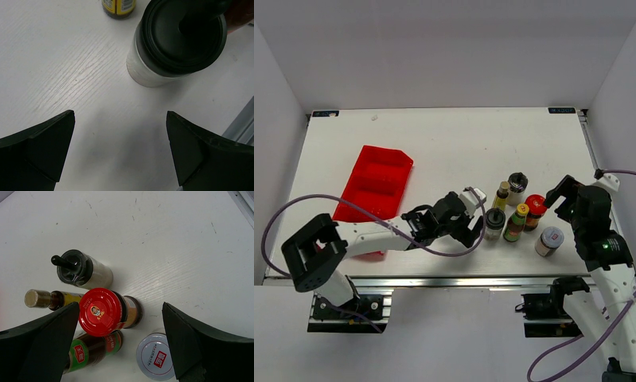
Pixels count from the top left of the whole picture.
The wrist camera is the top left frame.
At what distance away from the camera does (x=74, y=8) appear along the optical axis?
0.216 metres

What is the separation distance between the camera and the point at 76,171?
0.209 m

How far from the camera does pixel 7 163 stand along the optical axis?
0.221 feet

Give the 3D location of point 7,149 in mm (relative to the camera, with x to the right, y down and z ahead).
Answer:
(-50, 22, 68)

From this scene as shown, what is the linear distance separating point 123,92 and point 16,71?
0.452ft

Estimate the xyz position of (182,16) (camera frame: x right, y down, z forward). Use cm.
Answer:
(3.7, -5.3, 11.2)

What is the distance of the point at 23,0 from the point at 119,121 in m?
0.198

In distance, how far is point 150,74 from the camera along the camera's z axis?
148 millimetres

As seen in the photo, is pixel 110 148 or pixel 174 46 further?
pixel 110 148

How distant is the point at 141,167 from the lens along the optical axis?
21.6cm

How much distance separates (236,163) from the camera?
0.054 m

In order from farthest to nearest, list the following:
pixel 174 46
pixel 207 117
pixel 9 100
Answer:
pixel 207 117 → pixel 9 100 → pixel 174 46

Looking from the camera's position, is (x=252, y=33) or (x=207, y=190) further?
(x=252, y=33)

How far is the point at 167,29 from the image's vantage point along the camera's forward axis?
112 mm

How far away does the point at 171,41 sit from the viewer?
11.2cm

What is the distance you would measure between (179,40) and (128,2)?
10.4 cm

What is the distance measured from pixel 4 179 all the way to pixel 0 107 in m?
0.176
